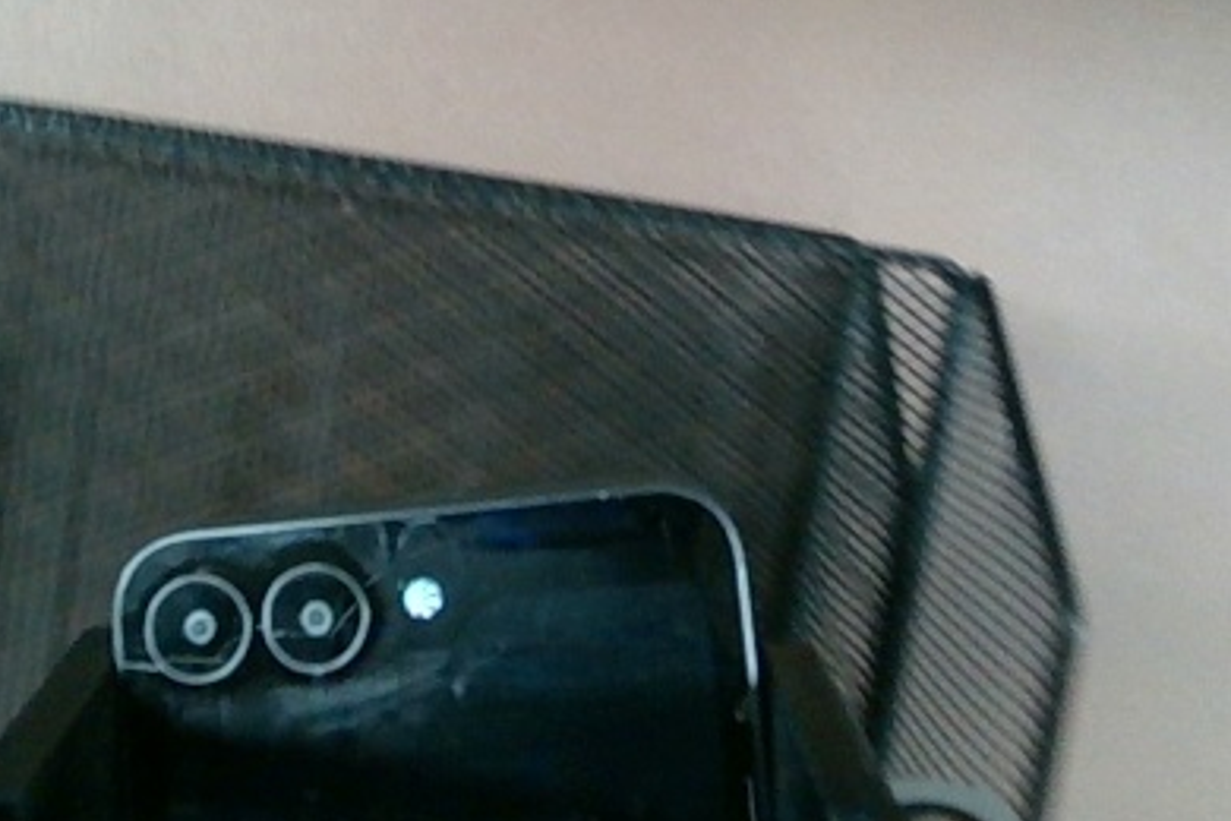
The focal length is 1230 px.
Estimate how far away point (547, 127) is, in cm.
29.3
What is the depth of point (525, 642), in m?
0.14
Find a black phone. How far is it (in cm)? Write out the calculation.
Position in the image: (449, 737)
Opposite edges: (135, 746), (754, 737)
Span in pixels = √((754 - 135)² + (746 - 737)²) = 619 px
True span ≈ 7.0 cm
Depth = focal length × true span / span in pixels = 1230 × 7.0 / 619 = 13.9 cm
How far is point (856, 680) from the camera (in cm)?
26.8
